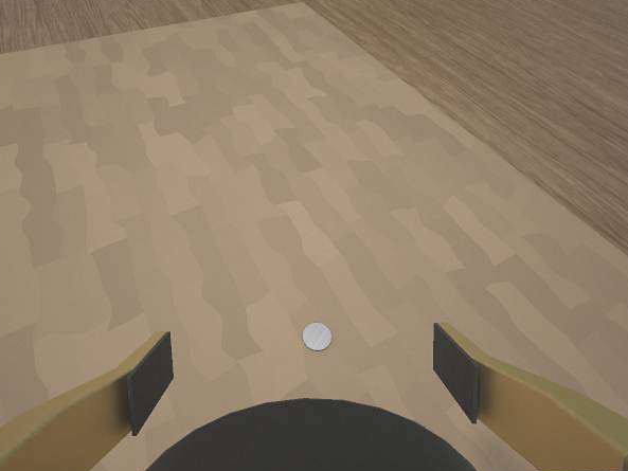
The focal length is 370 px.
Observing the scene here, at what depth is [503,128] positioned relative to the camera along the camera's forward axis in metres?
1.652

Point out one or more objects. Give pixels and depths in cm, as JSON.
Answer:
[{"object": "coin", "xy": [317, 337], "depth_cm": 25.5}]

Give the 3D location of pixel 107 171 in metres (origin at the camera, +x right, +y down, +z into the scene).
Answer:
(-0.197, -0.060, 0.341)

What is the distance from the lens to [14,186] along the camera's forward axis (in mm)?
323

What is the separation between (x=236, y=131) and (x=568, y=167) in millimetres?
1593

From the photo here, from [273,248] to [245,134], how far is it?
0.498ft

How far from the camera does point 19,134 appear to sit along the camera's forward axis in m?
0.366

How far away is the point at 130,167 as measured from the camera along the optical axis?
1.137 ft

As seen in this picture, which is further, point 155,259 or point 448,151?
point 448,151

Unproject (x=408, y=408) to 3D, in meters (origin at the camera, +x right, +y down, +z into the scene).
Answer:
(0.059, 0.108, 0.233)

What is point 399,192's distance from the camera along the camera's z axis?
349mm

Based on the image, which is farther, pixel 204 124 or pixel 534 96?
pixel 534 96

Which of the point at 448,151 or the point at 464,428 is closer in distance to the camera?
the point at 464,428

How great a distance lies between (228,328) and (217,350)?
0.055 feet

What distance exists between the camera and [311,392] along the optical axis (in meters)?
0.234

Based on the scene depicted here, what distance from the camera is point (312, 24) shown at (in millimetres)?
559

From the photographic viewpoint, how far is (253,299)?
0.271m

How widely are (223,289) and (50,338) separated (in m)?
0.118
